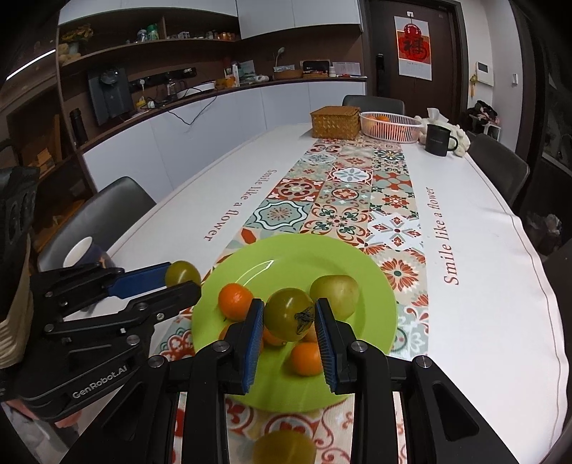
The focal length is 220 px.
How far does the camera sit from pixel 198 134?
112.0 cm

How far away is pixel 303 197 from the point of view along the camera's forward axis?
41.8cm

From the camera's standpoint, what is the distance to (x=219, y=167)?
2.009 ft

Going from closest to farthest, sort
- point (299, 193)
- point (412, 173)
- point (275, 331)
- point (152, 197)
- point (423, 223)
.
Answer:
point (275, 331) → point (423, 223) → point (299, 193) → point (412, 173) → point (152, 197)

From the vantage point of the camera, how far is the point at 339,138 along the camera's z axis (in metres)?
0.706

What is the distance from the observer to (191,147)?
3.604ft

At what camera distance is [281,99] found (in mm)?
1604

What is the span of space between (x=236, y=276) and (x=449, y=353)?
26.7 cm

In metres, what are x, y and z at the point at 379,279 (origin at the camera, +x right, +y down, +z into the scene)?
(0.101, 0.038, 0.231)

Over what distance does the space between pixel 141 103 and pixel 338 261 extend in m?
1.525

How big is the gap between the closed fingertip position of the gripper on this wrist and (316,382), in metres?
0.092

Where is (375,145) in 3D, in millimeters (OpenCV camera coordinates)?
(283, -331, 636)

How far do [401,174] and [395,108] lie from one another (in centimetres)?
80.4

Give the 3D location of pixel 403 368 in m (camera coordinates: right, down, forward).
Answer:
(0.041, 0.045, 0.063)

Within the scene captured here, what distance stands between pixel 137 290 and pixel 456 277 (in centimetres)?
35.7

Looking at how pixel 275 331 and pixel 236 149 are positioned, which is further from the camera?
pixel 236 149

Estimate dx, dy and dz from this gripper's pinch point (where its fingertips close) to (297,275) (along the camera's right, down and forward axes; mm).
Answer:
(9, 0, 138)

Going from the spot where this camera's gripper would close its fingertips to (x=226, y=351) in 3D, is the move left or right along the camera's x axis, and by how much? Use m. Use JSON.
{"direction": "left", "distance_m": 0.024}

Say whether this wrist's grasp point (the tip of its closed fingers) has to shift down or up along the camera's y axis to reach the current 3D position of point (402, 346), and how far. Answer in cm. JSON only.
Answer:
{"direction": "down", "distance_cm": 6.7}

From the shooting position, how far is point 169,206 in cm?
47.3

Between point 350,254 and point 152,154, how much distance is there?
1.083 m

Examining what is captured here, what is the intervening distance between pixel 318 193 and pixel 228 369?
39.0 cm

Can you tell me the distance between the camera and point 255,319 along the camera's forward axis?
96mm

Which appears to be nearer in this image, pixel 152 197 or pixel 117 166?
pixel 117 166

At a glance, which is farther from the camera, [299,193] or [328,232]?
[299,193]

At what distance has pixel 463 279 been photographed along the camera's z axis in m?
0.232

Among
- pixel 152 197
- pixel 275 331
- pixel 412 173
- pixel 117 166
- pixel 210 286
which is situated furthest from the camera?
pixel 152 197
